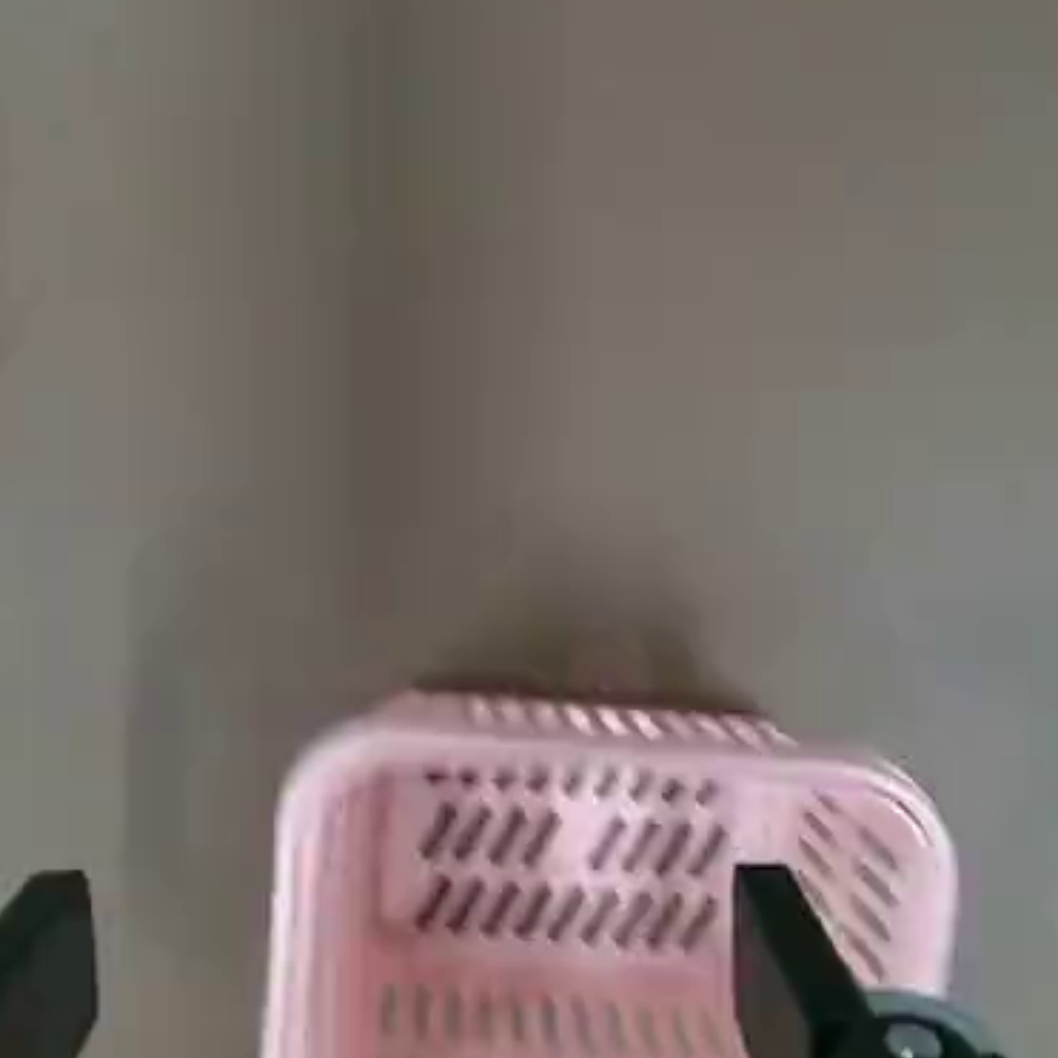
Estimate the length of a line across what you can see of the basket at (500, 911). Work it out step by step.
True size: about 27.8 cm
Edges: (272, 929), (951, 929)
Apparent size = 951 - 272 = 679 px
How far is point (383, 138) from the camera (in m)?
0.566
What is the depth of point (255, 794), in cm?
59.5
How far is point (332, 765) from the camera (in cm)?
44.1
